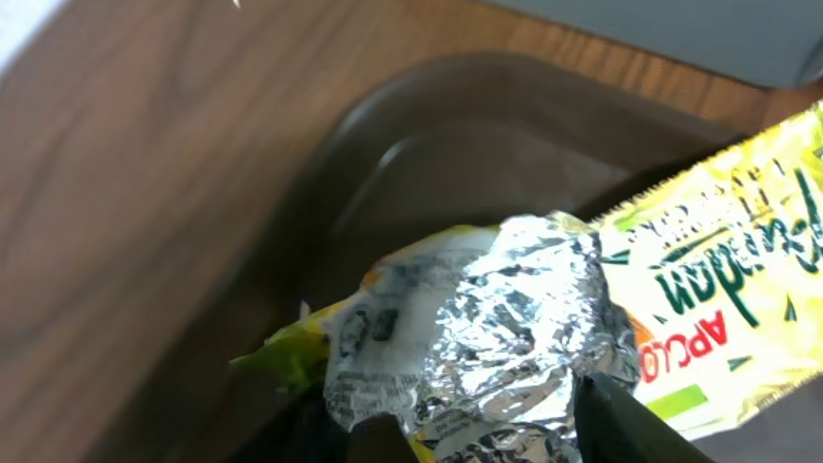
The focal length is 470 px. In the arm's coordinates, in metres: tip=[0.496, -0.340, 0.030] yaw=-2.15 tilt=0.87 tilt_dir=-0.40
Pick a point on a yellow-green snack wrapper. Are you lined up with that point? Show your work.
Yellow-green snack wrapper: pixel (760, 254)
Going straight down, the gripper lands at: (457, 397)
Error right in the image ~ 0.067 m
Error up in the image ~ 0.031 m
Image right, in the arm's axes = (cos(yaw), sin(yaw)) = (cos(-2.15), sin(-2.15)) = (-0.547, -0.837)
Image up, in the arm's axes = (-sin(yaw), cos(yaw)) = (0.837, -0.547)
Move = error right * image right + error up * image up = 0.067 * (-0.547, -0.837) + 0.031 * (0.837, -0.547) = (-0.011, -0.073) m
New position = tip + move = (0.496, -0.340) + (-0.011, -0.073) = (0.485, -0.413) m
Length of the move = sqrt((-0.011)**2 + (-0.073)**2) = 0.074 m
Lined up (within 0.02 m)? 0.074 >= 0.02, so no
